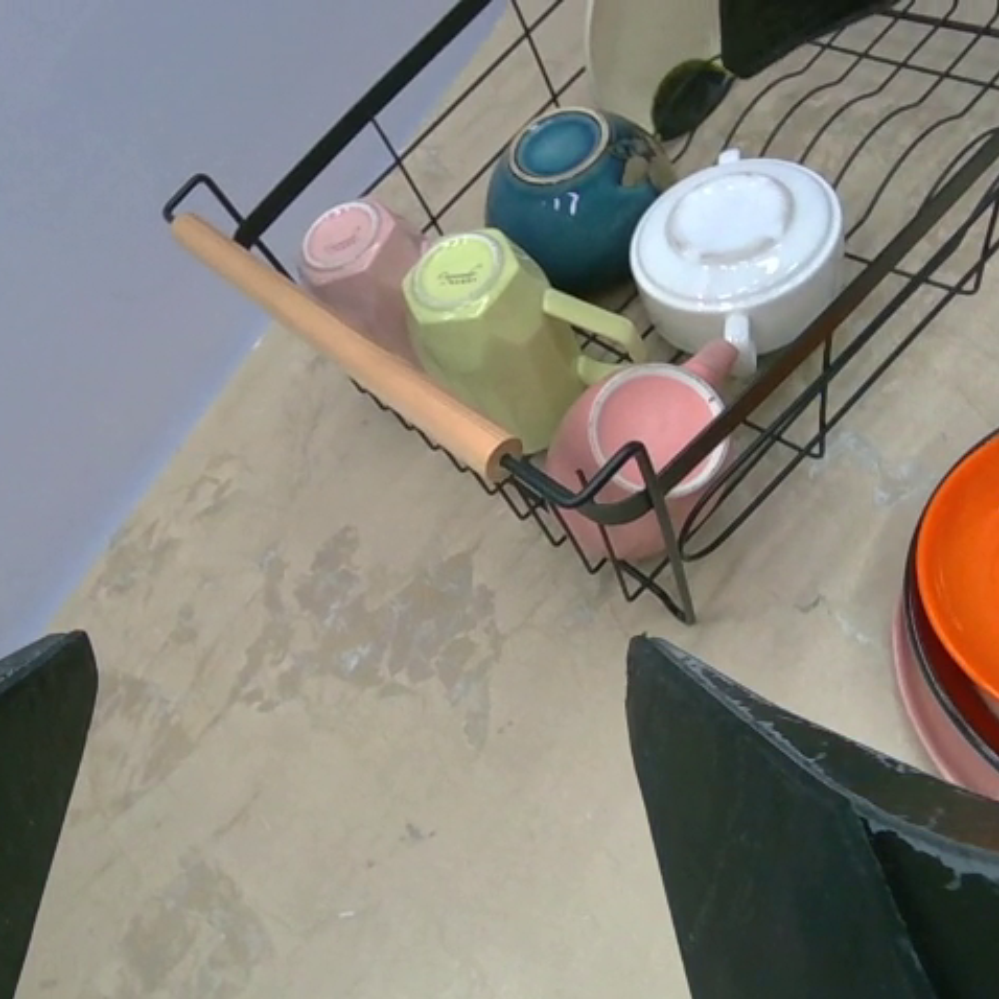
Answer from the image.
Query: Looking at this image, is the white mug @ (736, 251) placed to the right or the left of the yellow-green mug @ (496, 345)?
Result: Right.
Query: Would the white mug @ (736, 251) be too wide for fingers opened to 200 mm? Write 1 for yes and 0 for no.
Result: 0
